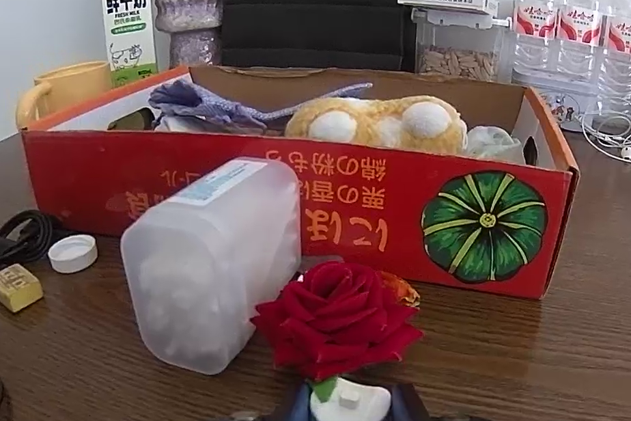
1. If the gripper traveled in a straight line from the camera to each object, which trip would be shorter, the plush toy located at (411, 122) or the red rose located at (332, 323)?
the red rose
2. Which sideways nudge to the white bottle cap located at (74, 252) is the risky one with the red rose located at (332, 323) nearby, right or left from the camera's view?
right
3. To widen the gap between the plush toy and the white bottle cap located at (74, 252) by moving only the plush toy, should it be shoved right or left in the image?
right
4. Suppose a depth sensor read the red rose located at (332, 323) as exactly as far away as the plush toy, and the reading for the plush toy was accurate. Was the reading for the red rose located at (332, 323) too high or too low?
too high
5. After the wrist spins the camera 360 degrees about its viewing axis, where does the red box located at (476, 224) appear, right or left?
right
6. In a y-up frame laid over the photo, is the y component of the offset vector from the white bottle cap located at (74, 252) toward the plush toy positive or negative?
positive
